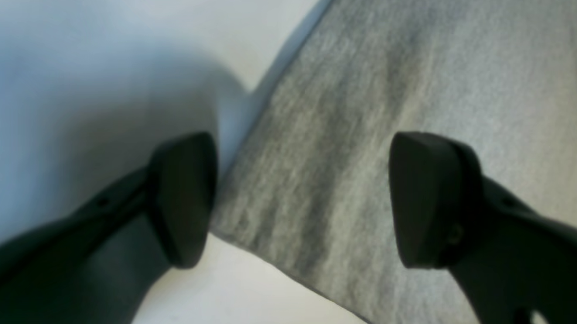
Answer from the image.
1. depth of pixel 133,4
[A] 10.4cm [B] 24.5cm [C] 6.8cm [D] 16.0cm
A
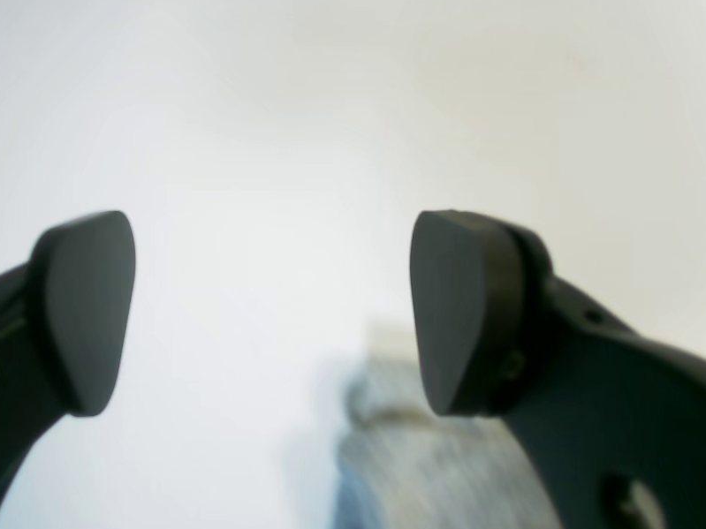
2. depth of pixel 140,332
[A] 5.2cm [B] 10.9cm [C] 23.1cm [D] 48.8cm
C
